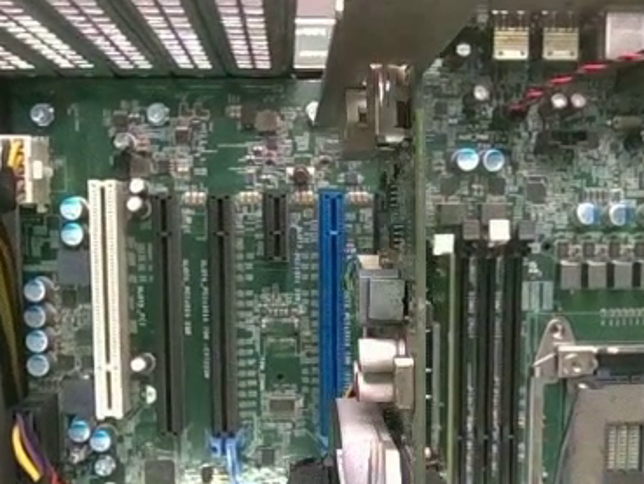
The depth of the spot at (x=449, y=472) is 26.1 cm.
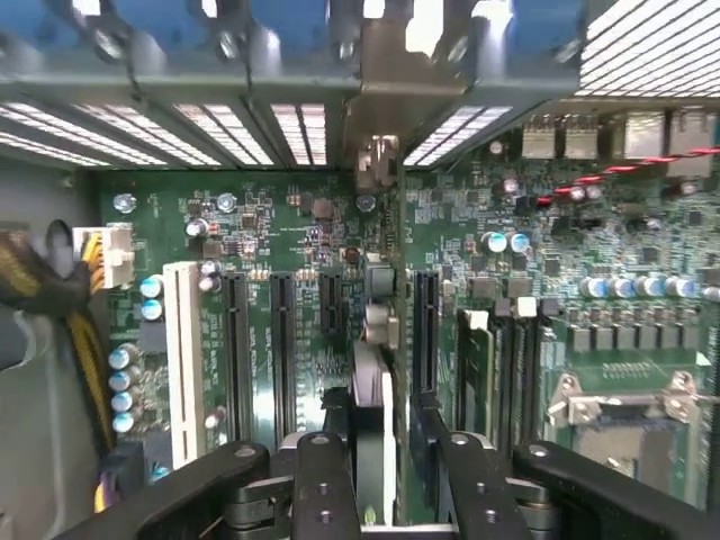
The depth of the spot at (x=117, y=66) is 7.7 cm.
